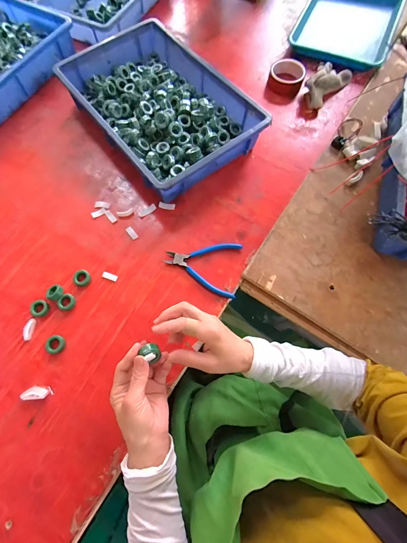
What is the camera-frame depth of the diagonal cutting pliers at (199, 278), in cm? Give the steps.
Edge pixels: (166, 251), (235, 297)
True span across the line of sight ≈ 16.1 cm
Apparent span = √((235 − 166)² + (297 − 251)²) = 83 px
Focal length ≈ 260 px
Depth = focal length × true span / apparent span = 260 × 16.1 / 83 = 50.4 cm
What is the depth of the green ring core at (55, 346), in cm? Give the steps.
Edge pixels: (45, 344), (65, 344)
True span across the line of sight ≈ 3.7 cm
Apparent span = 65 − 45 = 20 px
Depth = focal length × true span / apparent span = 260 × 3.7 / 20 = 48.1 cm
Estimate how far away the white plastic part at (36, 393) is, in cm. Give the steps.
Edge pixels: (19, 396), (53, 393)
True span across the line of sight ≈ 5.7 cm
Apparent span = √((53 − 19)² + (396 − 393)²) = 34 px
Depth = focal length × true span / apparent span = 260 × 5.7 / 34 = 43.6 cm
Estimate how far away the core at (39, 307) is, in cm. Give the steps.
Edge pixels: (29, 308), (50, 308)
True span across the line of sight ≈ 3.8 cm
Apparent span = 50 − 29 = 21 px
Depth = focal length × true span / apparent span = 260 × 3.8 / 21 = 47.0 cm
